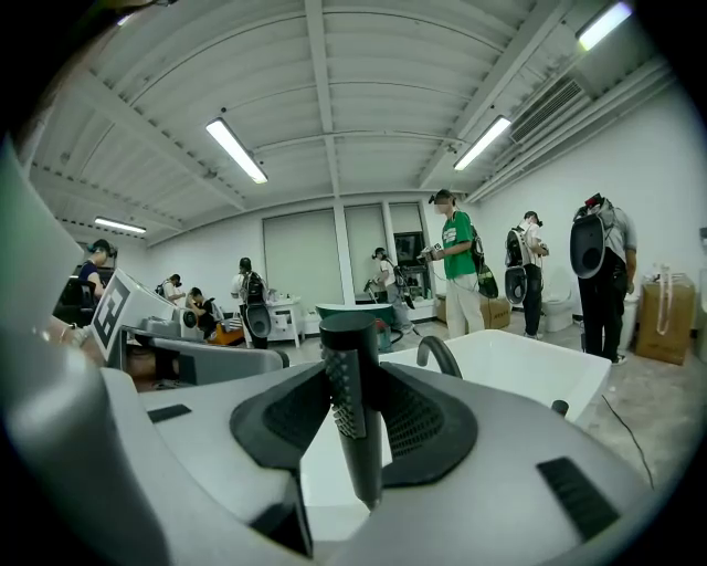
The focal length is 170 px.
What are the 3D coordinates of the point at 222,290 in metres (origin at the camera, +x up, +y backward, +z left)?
(-0.185, -3.181, 3.002)

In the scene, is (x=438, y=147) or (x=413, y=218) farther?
(x=413, y=218)

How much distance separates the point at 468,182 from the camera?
307.2 cm

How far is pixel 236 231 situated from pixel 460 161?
447.9 centimetres

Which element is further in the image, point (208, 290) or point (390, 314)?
point (208, 290)

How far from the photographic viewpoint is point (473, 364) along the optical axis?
2.671 feet

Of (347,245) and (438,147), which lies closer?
(438,147)

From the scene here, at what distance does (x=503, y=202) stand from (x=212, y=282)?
661.2 centimetres

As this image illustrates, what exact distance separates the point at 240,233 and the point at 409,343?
3975 millimetres

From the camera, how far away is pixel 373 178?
9.697ft

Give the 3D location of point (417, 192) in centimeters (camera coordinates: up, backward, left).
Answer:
(196.0, -330.5, -134.2)

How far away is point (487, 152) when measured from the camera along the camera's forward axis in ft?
6.516

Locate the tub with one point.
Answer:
[519, 364]

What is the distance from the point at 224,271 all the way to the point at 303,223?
6.830ft

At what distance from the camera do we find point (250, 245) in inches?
126.68

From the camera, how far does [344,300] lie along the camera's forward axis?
333.8 centimetres

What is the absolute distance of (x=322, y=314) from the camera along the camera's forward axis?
101.76 inches

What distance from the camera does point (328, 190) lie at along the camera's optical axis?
9.901 feet
